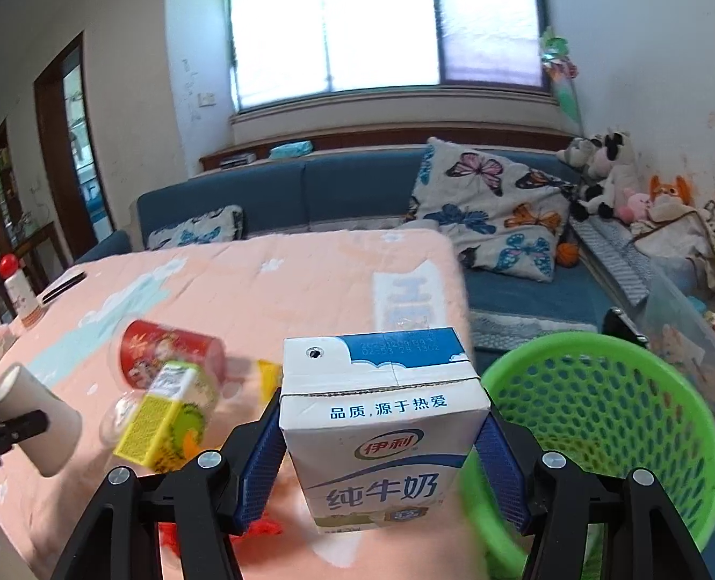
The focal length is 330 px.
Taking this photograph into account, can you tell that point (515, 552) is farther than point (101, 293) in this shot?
No

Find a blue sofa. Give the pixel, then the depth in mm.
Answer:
(324,198), 1325 mm

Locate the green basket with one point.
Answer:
[608,431]

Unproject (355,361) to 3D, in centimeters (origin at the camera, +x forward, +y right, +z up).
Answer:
(10.6, -0.1, -2.3)

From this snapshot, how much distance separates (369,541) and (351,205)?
1.244 m

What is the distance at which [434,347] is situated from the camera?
0.362 ft

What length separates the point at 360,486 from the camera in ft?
0.351

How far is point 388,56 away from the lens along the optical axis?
164.1 cm

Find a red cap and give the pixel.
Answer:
(8, 265)

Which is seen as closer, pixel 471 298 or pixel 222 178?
pixel 471 298

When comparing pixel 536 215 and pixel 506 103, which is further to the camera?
pixel 506 103

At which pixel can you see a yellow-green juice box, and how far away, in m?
[168, 419], 0.198 m

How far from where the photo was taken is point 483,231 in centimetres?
105.5

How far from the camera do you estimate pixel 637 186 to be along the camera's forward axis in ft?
2.571

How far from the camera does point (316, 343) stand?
0.113m

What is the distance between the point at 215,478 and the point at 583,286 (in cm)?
112.8

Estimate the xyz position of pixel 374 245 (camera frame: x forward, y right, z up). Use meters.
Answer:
(0.558, 0.028, 0.076)

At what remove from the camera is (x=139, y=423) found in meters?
0.191

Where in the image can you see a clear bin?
(711, 333)

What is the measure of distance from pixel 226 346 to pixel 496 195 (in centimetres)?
102.0

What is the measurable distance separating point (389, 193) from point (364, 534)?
3.969 feet

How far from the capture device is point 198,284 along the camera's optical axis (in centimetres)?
52.0
